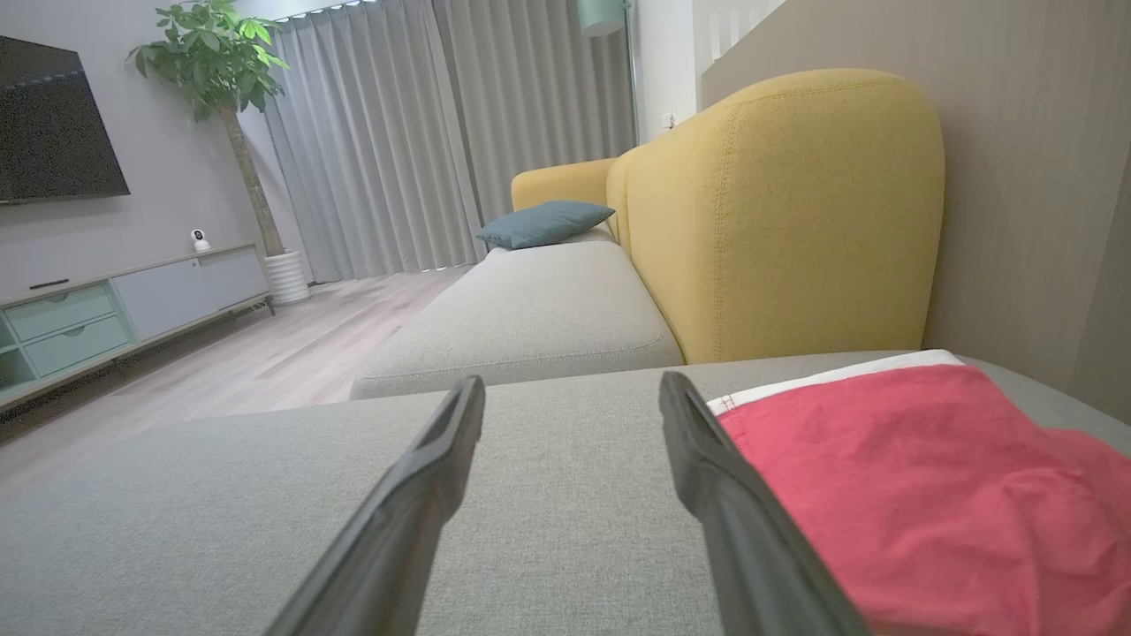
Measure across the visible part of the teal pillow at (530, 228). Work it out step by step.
Physical span ≈ 53.4 cm
Opposite edges: (486, 242), (604, 206)
Span in pixels = sqrt((604 - 486)^2 + (242 - 206)^2) = 123 px
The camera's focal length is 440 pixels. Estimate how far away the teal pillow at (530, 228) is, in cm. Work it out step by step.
Distance = focal length * physical span / span in pixels = 440 * 53.4 / 123 = 191.0 cm
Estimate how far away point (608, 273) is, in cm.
108.8
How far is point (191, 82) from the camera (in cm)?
265.9
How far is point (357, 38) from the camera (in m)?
3.337
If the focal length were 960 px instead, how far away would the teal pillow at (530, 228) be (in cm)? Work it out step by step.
Distance = focal length * physical span / span in pixels = 960 * 53.4 / 123 = 416.8 cm
